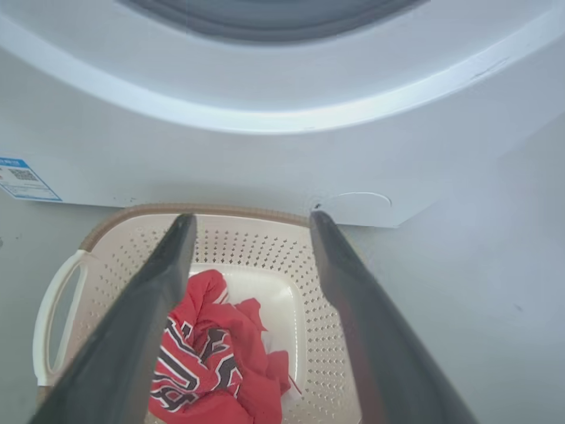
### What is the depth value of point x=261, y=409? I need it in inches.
Point x=261, y=409 sits 11.8 in from the camera.

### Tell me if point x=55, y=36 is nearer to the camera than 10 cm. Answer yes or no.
No

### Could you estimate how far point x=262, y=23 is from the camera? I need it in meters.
The range from the camera to point x=262, y=23 is 0.205 m.

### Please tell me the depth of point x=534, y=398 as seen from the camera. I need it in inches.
Looking through the camera, point x=534, y=398 is about 18.5 in away.

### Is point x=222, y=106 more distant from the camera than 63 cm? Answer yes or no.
No

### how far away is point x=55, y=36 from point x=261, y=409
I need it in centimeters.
Going straight from point x=261, y=409 to point x=55, y=36 covers 38.5 cm.

